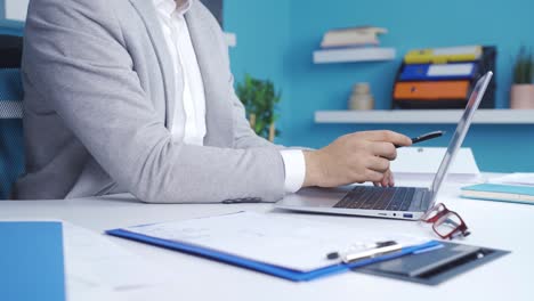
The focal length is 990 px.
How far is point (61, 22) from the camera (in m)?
1.574
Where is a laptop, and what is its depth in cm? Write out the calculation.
Position in the image: (387, 195)
Opposite edges: (275, 206), (492, 76)
Size in pixels = √((492 − 275)² + (206 − 76)²) = 253 px
Physical size ≈ 37.4 cm
Depth = focal length × physical size ÷ size in pixels = 990 × 37.4 ÷ 253 = 146.3 cm
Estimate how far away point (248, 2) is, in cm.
384.5
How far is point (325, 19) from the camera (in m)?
4.089
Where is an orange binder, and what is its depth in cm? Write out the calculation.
Position in the image: (431, 90)
Opposite edges: (394, 91), (468, 89)
Size in pixels = √((468 − 394)² + (91 − 89)²) = 74 px
Physical size ≈ 26.7 cm
Depth = focal length × physical size ÷ size in pixels = 990 × 26.7 ÷ 74 = 357.2 cm
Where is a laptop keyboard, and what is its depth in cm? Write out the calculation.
Position in the image: (378, 198)
Opposite edges: (334, 205), (412, 197)
Size in pixels = √((412 − 334)² + (205 − 197)²) = 78 px
Physical size ≈ 11.9 cm
Depth = focal length × physical size ÷ size in pixels = 990 × 11.9 ÷ 78 = 151.0 cm
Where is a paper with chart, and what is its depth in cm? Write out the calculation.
Position in the image: (270, 237)
Opposite edges: (127, 230), (428, 240)
Size in pixels = √((428 − 127)² + (240 − 230)²) = 301 px
Physical size ≈ 35.5 cm
Depth = focal length × physical size ÷ size in pixels = 990 × 35.5 ÷ 301 = 116.8 cm
